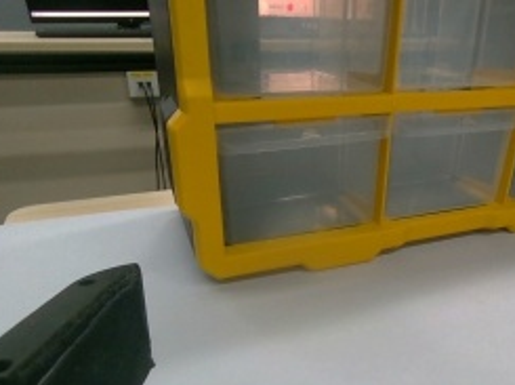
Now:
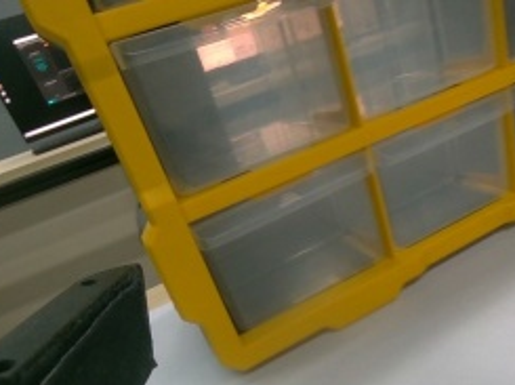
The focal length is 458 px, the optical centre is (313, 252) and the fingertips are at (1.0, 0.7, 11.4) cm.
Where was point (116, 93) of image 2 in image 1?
out of view
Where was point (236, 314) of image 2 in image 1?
[228, 224]
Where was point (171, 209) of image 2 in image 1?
[205, 103]
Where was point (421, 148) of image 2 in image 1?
[436, 132]
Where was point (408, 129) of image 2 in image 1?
[431, 111]
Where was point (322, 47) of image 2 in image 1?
[379, 27]
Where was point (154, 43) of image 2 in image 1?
out of view
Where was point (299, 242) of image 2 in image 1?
[296, 187]
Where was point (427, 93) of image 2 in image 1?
[457, 86]
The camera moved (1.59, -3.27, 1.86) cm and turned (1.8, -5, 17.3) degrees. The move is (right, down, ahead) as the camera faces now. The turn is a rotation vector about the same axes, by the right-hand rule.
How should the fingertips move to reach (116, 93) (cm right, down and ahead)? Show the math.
Same point in image 1: out of view, so can't triangulate
Depth ~ 21.1 cm
Right of the camera = (x - centre x) * depth / focal length = (116 - 313) * 21.1 / 458 = -9.1 cm
Down from the camera = (y - centre y) * depth / focal length = (93 - 252) * 21.1 / 458 = -7.3 cm
Offset = (right, down, depth) - fingertips = (-9.1, -7.3, 21.1) - (1.0, 0.7, 11.4) = (-10.1, -8.0, 9.7) cm
Between the fingers? no
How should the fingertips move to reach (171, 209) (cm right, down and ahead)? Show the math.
Same point in image 1: (205, 103)
Lens distortion: small
With the camera's turn undone = (205, 103) rotated by (-1.8, 5, -17.3) degrees = (211, 153)
Disparity in y = 153 - 209 = -56 px
Pixels from centre = 153 - 252 = -99 px
Depth = (focal length * move down - pixels from centre * move ahead) / disparity = (458 * (-3.27) - (-99) * 1.86) / (-56) = (-1497.66 - (-184.14)) / (-56) = -1313.52 / (-56) = 23.5 cm
Right of the camera = (x - centre x) * depth / focal length = (171 - 313) * 23.5 / 458 = -7.3 cm
Down from the camera = (y - centre y) * depth / focal length = (209 - 252) * 23.5 / 458 = -2.2 cm
Offset = (right, down, depth) - fingertips = (-7.3, -2.2, 23.5) - (1.0, 0.7, 11.4) = (-8.3, -2.9, 12.1) cm
Between the fingers? no
